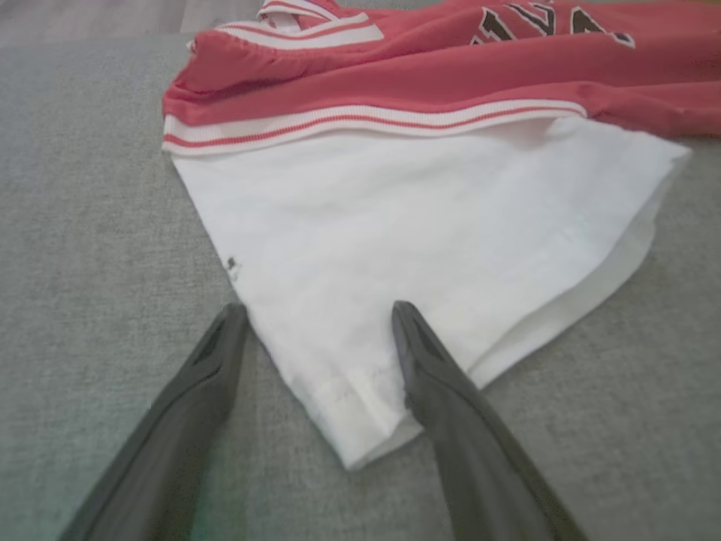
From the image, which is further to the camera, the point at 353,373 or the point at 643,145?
the point at 643,145

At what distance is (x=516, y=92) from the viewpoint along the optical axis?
0.510 feet

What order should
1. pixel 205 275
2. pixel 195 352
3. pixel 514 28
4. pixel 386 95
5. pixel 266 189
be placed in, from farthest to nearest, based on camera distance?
pixel 514 28 → pixel 386 95 → pixel 266 189 → pixel 205 275 → pixel 195 352

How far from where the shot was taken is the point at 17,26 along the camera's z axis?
1.06 metres

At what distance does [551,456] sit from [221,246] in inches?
4.02

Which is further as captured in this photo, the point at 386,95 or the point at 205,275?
the point at 386,95

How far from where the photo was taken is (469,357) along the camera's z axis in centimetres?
9.6

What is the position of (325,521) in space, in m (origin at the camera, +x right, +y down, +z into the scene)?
(-0.007, 0.052, 0.073)

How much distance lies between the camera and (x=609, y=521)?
0.261 feet

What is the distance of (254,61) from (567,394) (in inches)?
5.74

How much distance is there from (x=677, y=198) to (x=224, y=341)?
0.17m

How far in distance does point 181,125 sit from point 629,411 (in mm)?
165

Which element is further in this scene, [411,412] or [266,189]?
[266,189]

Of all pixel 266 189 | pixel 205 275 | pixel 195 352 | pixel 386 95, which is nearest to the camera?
pixel 195 352

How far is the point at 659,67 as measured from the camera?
18.1 centimetres

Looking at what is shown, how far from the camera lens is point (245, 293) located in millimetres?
101

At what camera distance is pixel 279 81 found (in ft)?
0.47

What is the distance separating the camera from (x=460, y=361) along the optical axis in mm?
95

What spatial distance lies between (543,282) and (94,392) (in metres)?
0.12

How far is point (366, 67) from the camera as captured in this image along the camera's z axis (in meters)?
0.15

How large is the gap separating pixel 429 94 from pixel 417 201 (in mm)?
57

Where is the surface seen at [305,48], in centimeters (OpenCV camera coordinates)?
(-2.2, -8.9, 14.8)

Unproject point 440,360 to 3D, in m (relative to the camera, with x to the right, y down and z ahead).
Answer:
(0.018, 0.020, 0.084)
